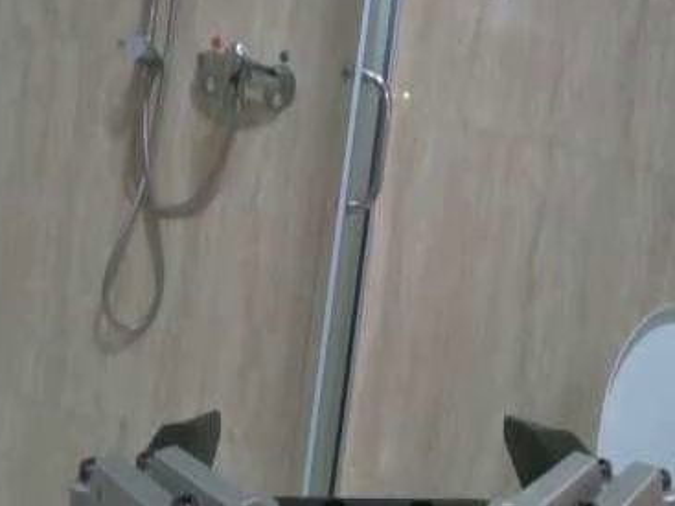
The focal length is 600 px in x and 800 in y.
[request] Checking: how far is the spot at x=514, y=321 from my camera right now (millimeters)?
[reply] 1310 millimeters
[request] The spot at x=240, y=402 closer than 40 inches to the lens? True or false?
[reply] false
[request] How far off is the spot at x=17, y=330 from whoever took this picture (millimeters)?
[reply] 1274 millimeters
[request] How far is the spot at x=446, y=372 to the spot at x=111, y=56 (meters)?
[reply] 0.882 meters
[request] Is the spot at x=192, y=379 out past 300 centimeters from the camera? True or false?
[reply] false
